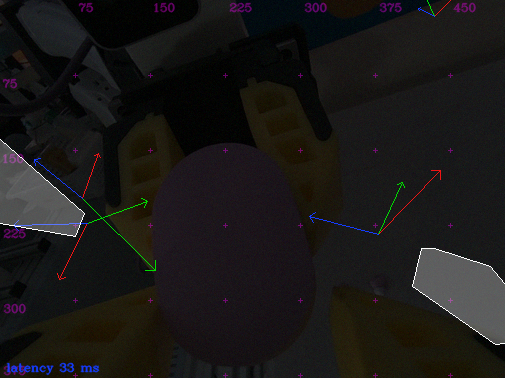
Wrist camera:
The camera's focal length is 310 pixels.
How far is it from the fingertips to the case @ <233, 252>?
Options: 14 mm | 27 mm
27 mm

